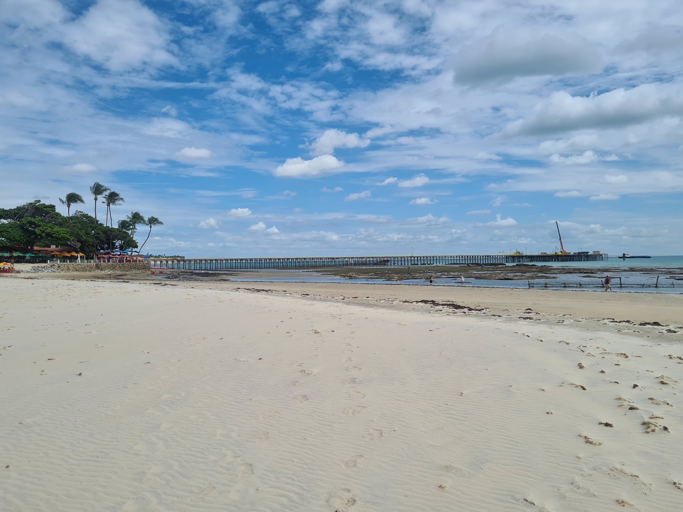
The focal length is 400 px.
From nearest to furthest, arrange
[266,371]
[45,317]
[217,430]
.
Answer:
[217,430] < [266,371] < [45,317]

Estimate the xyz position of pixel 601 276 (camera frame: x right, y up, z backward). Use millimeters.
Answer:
(28351, -2256, -43531)

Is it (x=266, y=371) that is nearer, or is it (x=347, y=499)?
(x=347, y=499)

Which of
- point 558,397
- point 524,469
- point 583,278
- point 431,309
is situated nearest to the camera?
point 524,469

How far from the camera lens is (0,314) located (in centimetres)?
1230

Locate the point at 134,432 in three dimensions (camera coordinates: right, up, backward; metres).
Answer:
(-2.33, -1.99, -4.50)

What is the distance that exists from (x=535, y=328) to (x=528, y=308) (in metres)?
6.78

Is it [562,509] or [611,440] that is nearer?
[562,509]

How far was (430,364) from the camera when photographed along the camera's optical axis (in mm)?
7453

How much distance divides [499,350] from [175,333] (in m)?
7.56

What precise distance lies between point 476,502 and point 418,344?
5672 millimetres

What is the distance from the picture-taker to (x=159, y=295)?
62.2ft

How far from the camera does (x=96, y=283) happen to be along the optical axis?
27.9m

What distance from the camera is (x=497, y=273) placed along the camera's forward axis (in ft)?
172

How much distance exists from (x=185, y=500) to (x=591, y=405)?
16.8 feet

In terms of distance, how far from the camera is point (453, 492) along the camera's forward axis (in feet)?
11.6

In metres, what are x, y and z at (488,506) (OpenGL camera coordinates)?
(1.23, -2.10, -3.35)

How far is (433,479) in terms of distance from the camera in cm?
370

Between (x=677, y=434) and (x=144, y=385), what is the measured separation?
693 centimetres

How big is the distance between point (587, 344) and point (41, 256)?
69.1 metres

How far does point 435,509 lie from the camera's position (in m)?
3.33

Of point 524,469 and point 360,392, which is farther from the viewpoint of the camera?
point 360,392

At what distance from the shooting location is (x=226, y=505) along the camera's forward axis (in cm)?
330
